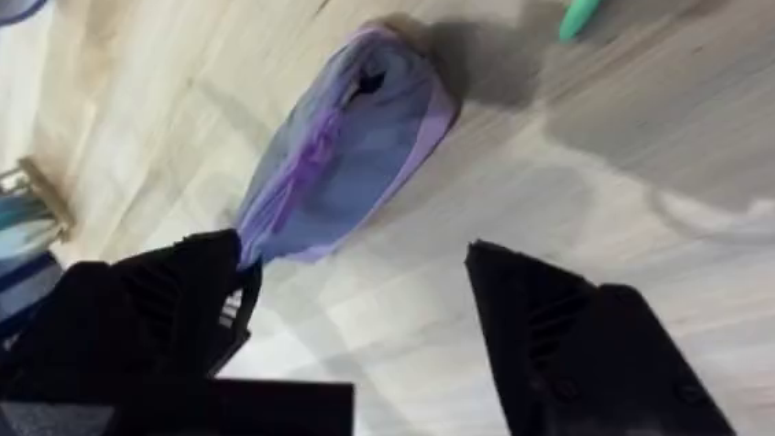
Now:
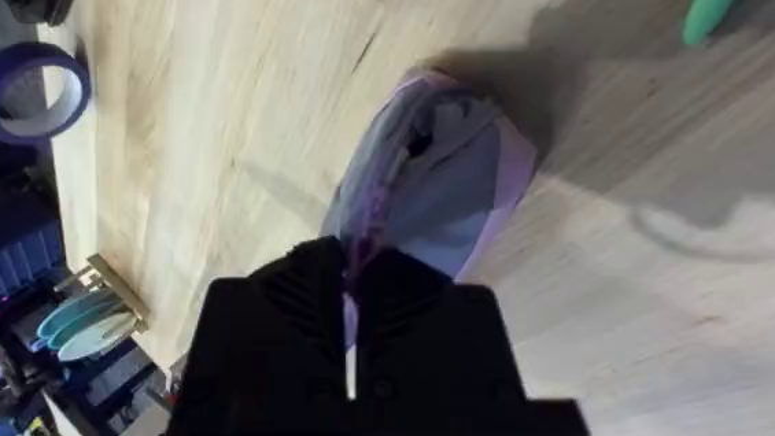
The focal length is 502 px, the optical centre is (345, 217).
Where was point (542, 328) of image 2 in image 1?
[434, 256]
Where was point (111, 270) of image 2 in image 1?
[41, 175]
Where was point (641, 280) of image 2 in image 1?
[510, 220]
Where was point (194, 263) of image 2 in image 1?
[133, 176]
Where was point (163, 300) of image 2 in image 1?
[93, 211]
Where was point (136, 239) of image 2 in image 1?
[75, 145]
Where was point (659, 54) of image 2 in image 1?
[546, 42]
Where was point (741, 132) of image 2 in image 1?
[590, 110]
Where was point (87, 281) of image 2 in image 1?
[10, 184]
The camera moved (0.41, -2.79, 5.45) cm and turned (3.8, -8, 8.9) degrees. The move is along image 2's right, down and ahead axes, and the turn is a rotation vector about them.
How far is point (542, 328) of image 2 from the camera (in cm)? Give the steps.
Same point in image 1: (434, 256)
Lens distortion: small
Corrected for the turn = (434, 256) rotated by (-3.8, 8, -8.9) degrees = (517, 271)
Disparity in y = 271 - 328 = -57 px
Pixels from centre = 271 - 217 = 54 px
Depth = (focal length × move down - pixels from centre × move ahead) / disparity = (502 × (-2.79) - 54 × 5.45) / (-57) = (-1400.58 - 294.3) / (-57) = -1694.88 / (-57) = 29.7 cm
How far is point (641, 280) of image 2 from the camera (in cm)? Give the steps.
Same point in image 1: (510, 220)
Lens distortion: small
Corrected for the turn = (510, 220) rotated by (-3.8, 8, -8.9) degrees = (593, 222)
Disparity in y = 222 - 280 = -58 px
Pixels from centre = 222 - 217 = 5 px
Depth = (focal length × move down - pixels from centre × move ahead) / disparity = (502 × (-2.79) - 5 × 5.45) / (-58) = (-1400.58 - 27.25) / (-58) = -1427.83 / (-58) = 24.6 cm
